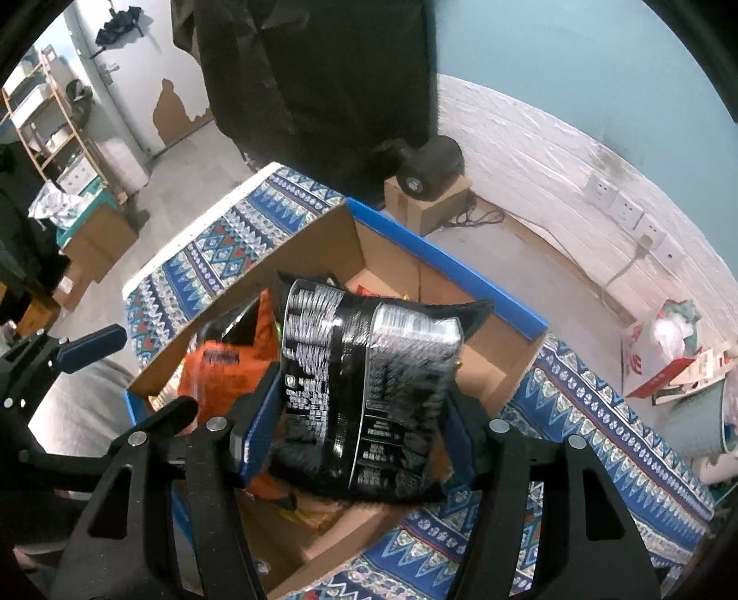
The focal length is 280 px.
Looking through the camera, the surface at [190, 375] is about 16.8 cm away.
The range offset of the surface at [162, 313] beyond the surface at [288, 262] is 8.8 cm.
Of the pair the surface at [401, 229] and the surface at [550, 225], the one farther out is the surface at [550, 225].
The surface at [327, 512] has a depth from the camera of 19.4 cm.
